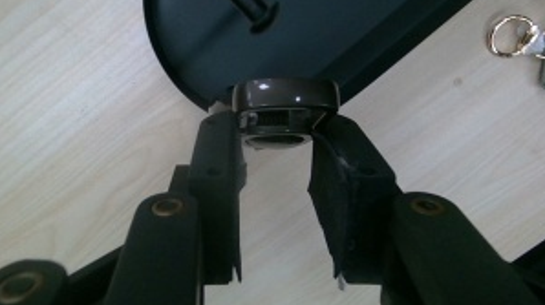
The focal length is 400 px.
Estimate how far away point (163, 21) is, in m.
0.26
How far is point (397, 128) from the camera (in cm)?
28.2
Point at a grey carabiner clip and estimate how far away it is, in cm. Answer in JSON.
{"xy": [529, 46], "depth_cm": 26.5}
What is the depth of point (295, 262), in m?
0.30
